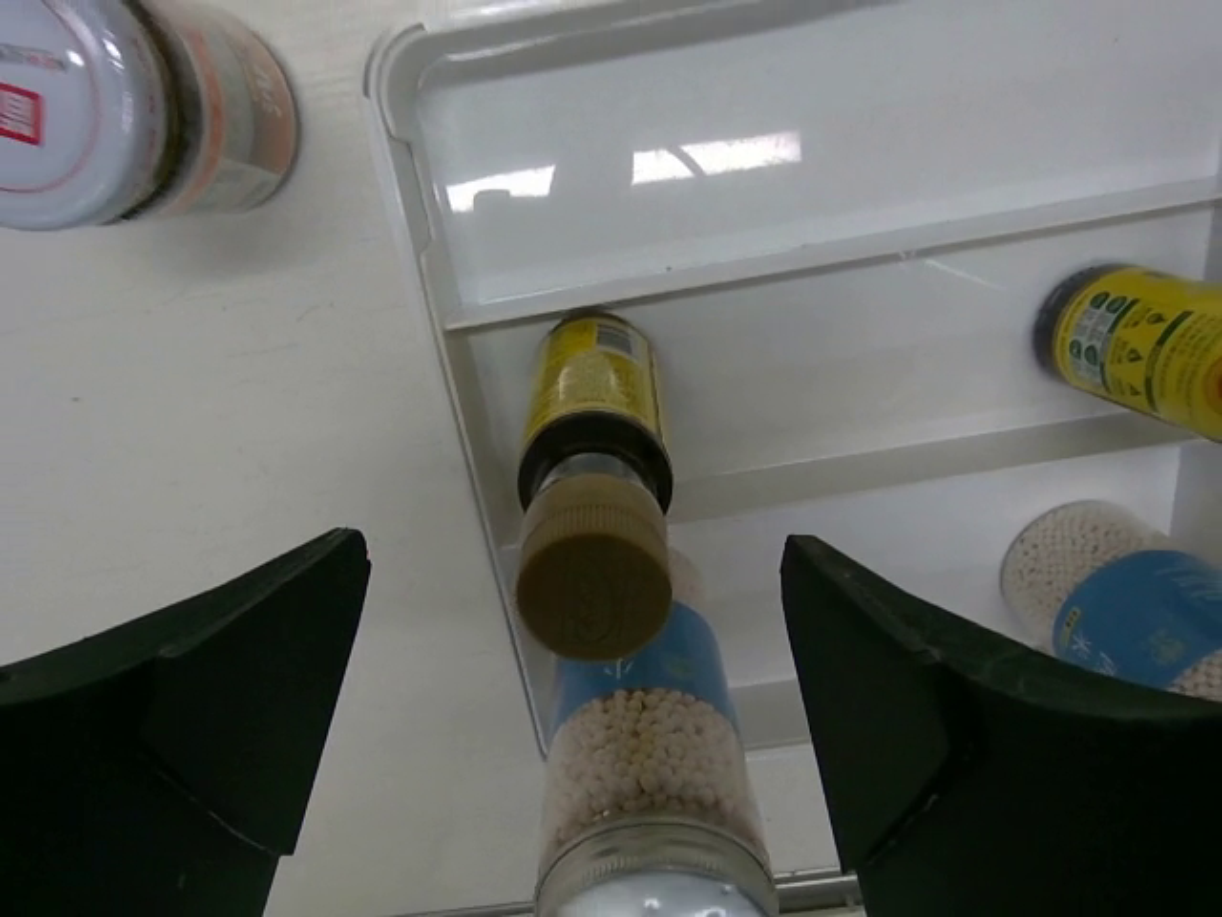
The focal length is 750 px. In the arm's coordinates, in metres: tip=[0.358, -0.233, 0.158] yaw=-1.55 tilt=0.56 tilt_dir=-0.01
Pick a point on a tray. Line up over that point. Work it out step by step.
Tray: pixel (833, 199)
Spot straight below the gripper: (569, 550)
Error right in the image ≈ 0.086 m
Error up in the image ≈ 0.068 m
Image right, in the arm's axes = (cos(yaw), sin(yaw)) = (cos(-1.55), sin(-1.55)) = (0.021, -1.000)
Image up, in the arm's axes = (-sin(yaw), cos(yaw)) = (1.000, 0.021)
Move = error right × image right + error up × image up = 0.086 × (0.021, -1.000) + 0.068 × (1.000, 0.021) = (0.070, -0.085) m
Target = tip + move = (0.358, -0.233) + (0.070, -0.085) = (0.428, -0.318) m
Length of the move = √(0.070² + (-0.085)²) = 0.110 m
Lined up already (within 0.02 m)? 0.110 ≥ 0.02, so no
